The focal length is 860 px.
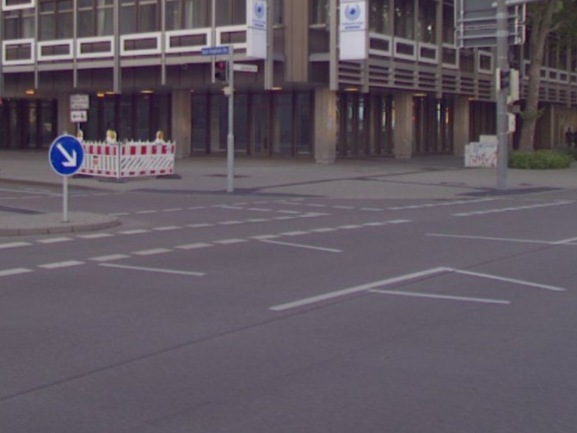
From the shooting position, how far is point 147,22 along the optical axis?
39722 mm

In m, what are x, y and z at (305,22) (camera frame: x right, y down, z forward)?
(0.64, -6.98, 31.66)

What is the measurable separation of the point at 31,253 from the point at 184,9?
2567 cm

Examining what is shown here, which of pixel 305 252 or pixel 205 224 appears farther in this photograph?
pixel 205 224

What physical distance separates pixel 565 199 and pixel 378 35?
14.6m

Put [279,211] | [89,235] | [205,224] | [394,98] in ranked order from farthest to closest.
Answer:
1. [394,98]
2. [279,211]
3. [205,224]
4. [89,235]

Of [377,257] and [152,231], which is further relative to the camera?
[152,231]

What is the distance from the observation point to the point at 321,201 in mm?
19787

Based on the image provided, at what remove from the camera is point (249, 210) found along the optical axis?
16771 mm

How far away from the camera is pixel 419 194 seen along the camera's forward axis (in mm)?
22238

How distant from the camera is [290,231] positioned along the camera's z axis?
12.8 metres

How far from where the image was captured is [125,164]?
2721cm

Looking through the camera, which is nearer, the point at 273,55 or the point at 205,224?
the point at 205,224

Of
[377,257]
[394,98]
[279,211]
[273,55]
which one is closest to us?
[377,257]

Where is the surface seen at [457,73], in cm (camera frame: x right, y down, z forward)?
(809, -672, 4185)

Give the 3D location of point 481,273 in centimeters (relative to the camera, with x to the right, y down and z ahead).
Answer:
(196, 54, 911)

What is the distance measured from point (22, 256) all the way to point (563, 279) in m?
5.82

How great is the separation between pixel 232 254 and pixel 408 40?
28317 mm

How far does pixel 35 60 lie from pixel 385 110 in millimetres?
18316

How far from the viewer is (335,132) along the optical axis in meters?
34.8

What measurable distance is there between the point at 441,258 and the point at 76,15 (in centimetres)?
2943

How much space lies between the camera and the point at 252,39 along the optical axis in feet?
97.5

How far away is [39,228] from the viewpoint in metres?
11.9
